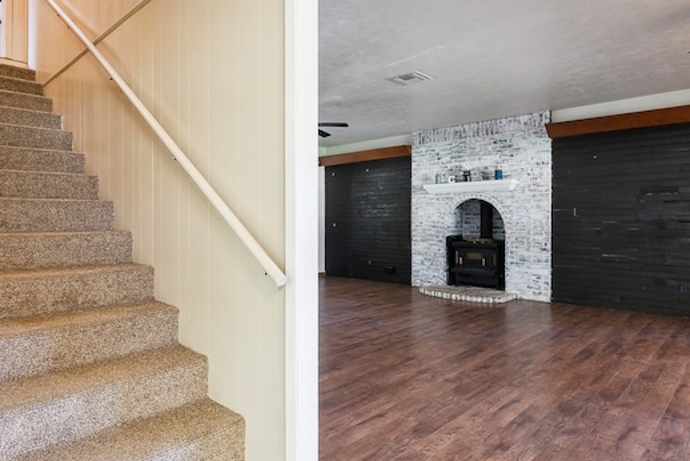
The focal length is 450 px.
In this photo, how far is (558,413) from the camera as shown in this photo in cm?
295

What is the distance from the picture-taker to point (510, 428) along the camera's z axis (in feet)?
8.89

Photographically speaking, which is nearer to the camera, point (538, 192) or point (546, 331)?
point (546, 331)

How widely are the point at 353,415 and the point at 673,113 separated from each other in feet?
18.7

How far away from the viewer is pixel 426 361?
13.0 feet

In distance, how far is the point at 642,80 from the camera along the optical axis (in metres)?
5.50

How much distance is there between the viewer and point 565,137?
22.2ft

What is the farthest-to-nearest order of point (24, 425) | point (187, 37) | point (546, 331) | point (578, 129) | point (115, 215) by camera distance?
1. point (578, 129)
2. point (546, 331)
3. point (115, 215)
4. point (187, 37)
5. point (24, 425)

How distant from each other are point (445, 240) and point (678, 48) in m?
4.38

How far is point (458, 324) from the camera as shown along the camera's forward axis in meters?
5.40

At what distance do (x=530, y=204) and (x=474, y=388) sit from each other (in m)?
4.53

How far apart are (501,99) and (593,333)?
10.5 feet

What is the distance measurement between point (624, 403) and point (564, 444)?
0.93 metres

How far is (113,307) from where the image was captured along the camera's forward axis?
7.26ft

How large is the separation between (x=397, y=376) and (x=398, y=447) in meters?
1.12

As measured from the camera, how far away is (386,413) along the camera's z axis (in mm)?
2863

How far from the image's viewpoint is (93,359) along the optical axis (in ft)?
6.22

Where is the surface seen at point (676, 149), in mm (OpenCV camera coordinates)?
(4240, -1040, 5952)

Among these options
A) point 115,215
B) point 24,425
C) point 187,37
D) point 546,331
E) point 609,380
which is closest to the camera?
point 24,425

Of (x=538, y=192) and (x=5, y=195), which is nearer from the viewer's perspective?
(x=5, y=195)

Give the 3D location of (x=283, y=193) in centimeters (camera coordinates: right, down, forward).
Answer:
(-23, -14, 166)

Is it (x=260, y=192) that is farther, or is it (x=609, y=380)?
(x=609, y=380)

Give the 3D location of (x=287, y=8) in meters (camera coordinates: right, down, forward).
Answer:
(-0.22, -0.82, 1.62)
